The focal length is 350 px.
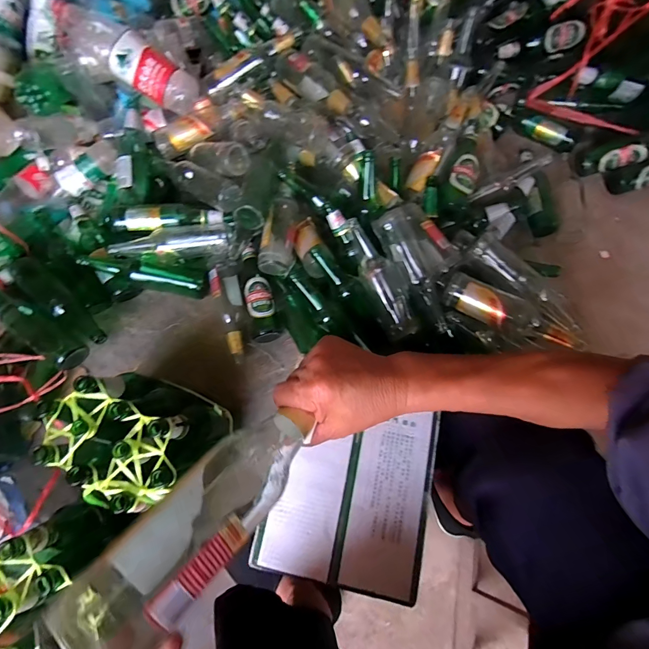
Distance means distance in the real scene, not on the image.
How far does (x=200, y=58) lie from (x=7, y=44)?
0.441 m

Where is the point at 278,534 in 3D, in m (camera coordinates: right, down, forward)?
(-0.061, 0.279, 0.464)

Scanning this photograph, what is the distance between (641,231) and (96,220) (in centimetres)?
135.0

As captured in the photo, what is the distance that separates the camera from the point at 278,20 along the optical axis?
83.7 cm

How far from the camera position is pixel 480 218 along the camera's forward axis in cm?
83.0

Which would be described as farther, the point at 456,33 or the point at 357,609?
the point at 456,33

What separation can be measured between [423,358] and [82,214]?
0.844m

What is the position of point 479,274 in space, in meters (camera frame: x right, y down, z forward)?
(0.308, -0.100, 0.707)

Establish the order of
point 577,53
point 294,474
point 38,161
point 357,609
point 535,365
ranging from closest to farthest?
point 535,365 → point 294,474 → point 357,609 → point 38,161 → point 577,53

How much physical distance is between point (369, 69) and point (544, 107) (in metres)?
0.497

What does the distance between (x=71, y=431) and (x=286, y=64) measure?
84.5cm

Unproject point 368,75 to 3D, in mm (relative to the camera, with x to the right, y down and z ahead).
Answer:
(98, -552, 794)

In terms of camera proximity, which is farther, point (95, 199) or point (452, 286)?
point (95, 199)

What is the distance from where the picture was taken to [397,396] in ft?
1.040

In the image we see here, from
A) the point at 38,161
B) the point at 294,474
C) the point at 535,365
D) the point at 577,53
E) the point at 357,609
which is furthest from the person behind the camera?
the point at 577,53

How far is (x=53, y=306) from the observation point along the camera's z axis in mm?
702

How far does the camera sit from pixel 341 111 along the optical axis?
2.390ft

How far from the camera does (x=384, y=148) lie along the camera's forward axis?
78.3 centimetres

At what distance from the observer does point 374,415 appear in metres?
0.314

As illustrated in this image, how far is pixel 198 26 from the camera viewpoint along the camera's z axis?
2.892 ft

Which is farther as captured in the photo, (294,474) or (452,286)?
(452,286)

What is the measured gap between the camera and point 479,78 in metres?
0.923

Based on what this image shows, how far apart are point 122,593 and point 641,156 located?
126.2 cm
